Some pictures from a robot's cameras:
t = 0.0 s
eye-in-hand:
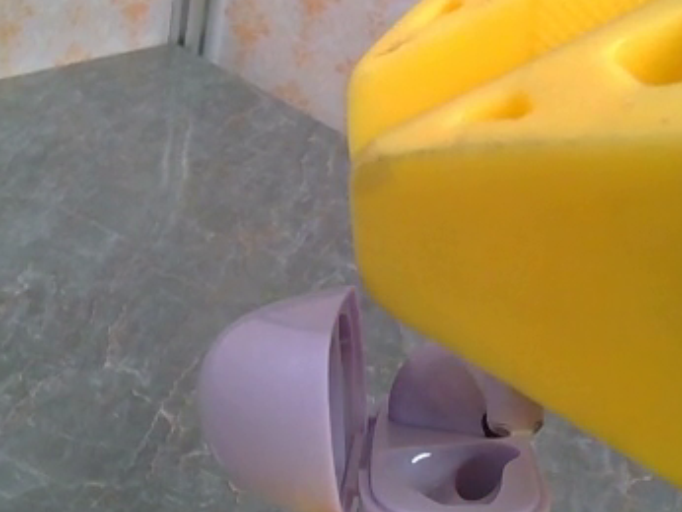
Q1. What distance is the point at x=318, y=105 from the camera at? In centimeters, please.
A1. 80.5 cm.

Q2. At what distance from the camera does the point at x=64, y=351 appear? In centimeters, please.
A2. 43.9 cm.

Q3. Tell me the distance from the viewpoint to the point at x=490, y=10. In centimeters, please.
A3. 7.5 cm.

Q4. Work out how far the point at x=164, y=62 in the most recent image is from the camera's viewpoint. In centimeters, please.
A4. 77.0 cm.

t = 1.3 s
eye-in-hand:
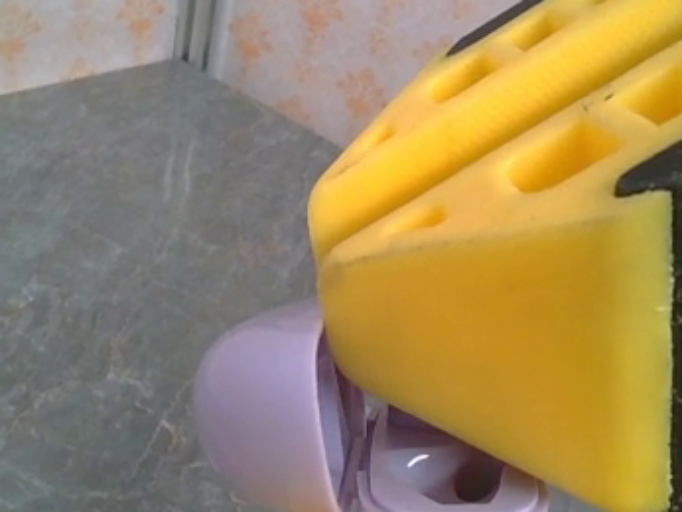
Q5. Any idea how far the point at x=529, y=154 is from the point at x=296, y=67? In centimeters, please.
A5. 75.4 cm.

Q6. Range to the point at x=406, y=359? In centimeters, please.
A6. 8.0 cm.

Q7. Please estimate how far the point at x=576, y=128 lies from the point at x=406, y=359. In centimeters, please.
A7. 2.9 cm.

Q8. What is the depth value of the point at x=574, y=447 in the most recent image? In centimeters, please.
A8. 7.2 cm.

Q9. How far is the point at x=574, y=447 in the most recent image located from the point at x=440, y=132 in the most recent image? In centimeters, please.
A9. 4.2 cm.

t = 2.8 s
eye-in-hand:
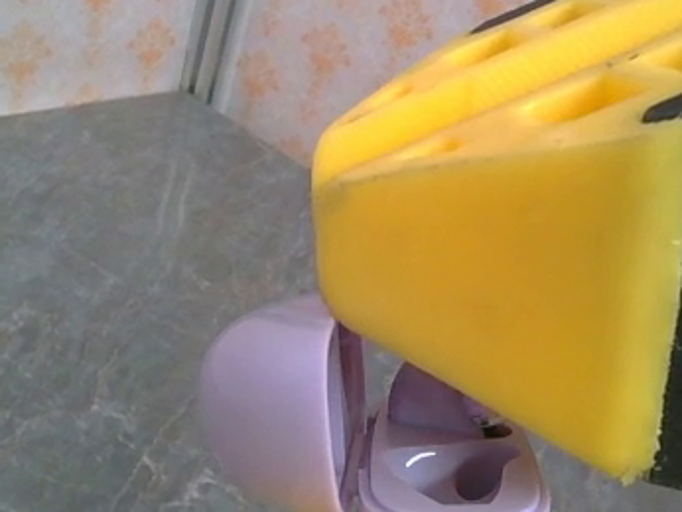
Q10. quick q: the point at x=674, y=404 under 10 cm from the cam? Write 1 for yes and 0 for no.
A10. 1

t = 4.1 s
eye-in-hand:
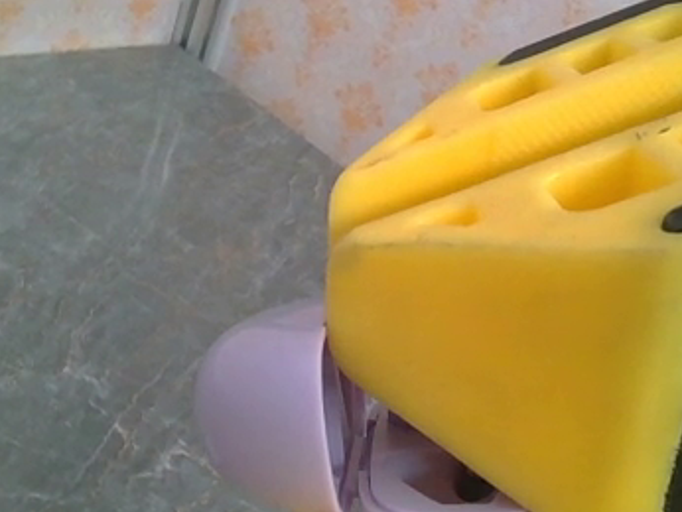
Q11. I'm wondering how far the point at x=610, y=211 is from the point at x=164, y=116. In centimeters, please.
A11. 64.4 cm.

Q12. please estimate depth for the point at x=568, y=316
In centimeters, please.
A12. 6.4 cm.

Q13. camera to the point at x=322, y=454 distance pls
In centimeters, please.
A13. 8.0 cm.

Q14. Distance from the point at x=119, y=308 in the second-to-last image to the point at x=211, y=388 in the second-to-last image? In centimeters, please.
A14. 45.0 cm.

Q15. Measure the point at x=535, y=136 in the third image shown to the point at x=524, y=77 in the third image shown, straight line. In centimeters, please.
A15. 2.8 cm.

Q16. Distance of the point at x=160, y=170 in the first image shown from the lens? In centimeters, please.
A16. 61.0 cm.

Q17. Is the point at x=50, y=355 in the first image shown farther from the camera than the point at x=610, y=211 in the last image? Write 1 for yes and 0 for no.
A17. 1

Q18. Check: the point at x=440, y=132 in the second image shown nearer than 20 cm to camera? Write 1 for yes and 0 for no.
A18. 1

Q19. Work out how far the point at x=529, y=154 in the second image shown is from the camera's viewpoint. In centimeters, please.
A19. 7.8 cm.

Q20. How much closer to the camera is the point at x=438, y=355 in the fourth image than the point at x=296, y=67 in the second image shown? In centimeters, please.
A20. 73.5 cm.

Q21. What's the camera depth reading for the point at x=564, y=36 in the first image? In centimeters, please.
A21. 7.5 cm.

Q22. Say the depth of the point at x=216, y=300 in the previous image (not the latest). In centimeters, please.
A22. 55.4 cm.

